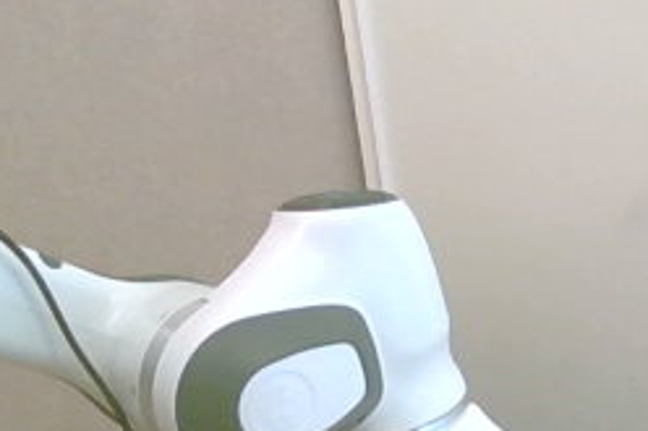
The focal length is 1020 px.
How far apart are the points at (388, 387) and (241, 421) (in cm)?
9.2
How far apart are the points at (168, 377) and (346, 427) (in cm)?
9.2
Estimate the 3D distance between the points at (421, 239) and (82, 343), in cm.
19.7
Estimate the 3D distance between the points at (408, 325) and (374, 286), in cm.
3.0
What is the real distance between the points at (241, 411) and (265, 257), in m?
0.09
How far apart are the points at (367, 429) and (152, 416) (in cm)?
11.4
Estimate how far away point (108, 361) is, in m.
0.57
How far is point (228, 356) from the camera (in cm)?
49.1
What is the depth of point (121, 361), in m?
0.56
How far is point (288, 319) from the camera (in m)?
0.51
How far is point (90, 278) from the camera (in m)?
0.57
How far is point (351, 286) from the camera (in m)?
0.54
